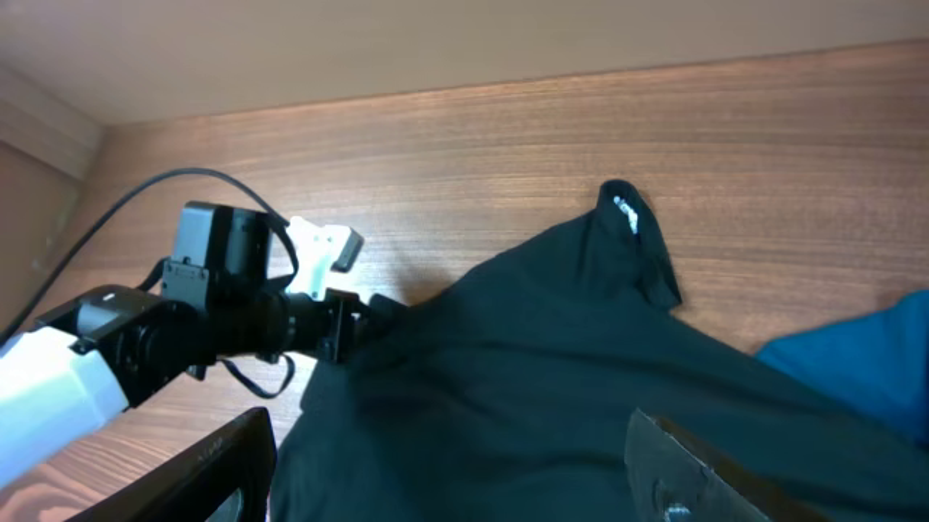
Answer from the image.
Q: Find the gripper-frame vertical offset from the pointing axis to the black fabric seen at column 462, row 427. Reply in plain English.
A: For the arm to point straight at the black fabric seen at column 462, row 427, its up/down shift in the tool frame is 27.6 centimeters down.
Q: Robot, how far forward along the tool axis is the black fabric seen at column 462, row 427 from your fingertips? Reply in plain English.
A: The approach depth from the fingertips to the black fabric seen at column 462, row 427 is about 28.6 centimeters.
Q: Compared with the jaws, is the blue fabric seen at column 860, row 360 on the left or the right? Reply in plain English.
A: With the gripper as reference, the blue fabric seen at column 860, row 360 sits to the right.
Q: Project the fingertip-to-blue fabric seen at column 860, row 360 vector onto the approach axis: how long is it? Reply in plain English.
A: Looking down the gripper's axis, the fingertips are behind the blue fabric seen at column 860, row 360 by 24.5 centimeters.
